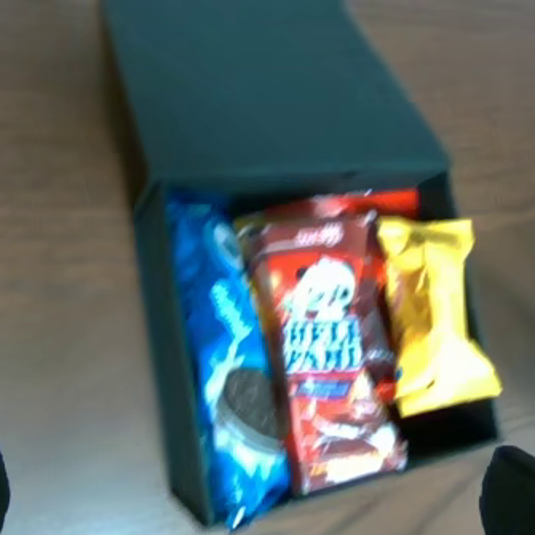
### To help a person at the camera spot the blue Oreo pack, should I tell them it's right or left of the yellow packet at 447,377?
left

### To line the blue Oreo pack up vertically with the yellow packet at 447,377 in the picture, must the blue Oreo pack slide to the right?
yes

